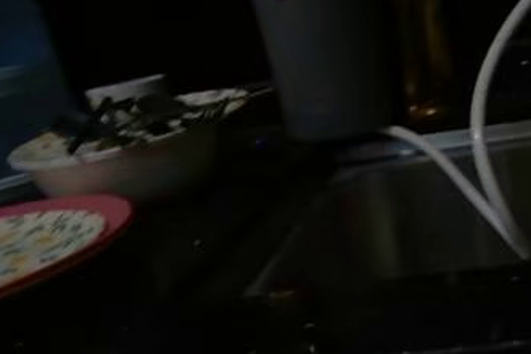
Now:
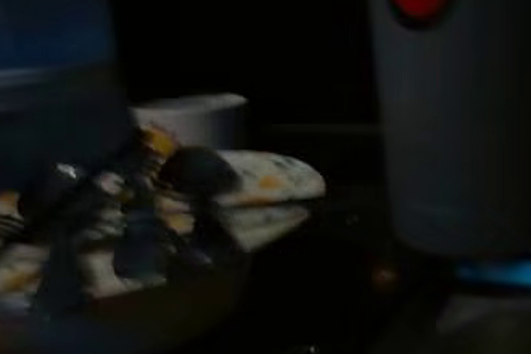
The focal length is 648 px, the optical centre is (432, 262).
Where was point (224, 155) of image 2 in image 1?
[172, 97]
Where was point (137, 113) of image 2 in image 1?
[89, 92]
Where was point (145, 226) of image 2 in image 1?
[154, 119]
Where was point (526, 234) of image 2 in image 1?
[374, 120]
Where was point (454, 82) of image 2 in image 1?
[313, 27]
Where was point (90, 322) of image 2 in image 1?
[145, 161]
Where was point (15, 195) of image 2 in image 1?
[41, 136]
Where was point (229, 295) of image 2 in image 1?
[208, 156]
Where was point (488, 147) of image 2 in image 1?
[341, 65]
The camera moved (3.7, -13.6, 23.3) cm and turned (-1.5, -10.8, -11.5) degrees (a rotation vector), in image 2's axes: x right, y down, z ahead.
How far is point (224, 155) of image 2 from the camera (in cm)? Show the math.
Same point in image 1: (172, 97)
Lens distortion: small
With the camera's turn undone = (172, 97) rotated by (1.5, 10.8, 11.5) degrees = (340, 53)
Disparity in x = 340 - 224 = 116 px
Pixels from centre = 340 - 432 = -92 px
Depth = (focal length * move right - pixels from centre * move ahead) / disparity = (648 * 3.7 - (-92) * 23.3) / 116 = (2397.6 - (-2143.6)) / 116 = 4541.2 / 116 = 39.1 cm
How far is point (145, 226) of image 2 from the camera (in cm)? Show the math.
Same point in image 1: (154, 119)
Lens distortion: small
With the camera's turn undone = (154, 119) rotated by (1.5, 10.8, 11.5) degrees = (320, 71)
Disparity in x = 320 - 145 = 175 px
Pixels from centre = 320 - 432 = -112 px
Depth = (focal length * move right - pixels from centre * move ahead) / disparity = (648 * 3.7 - (-112) * 23.3) / 175 = (2397.6 - (-2609.6)) / 175 = 5007.2 / 175 = 28.6 cm
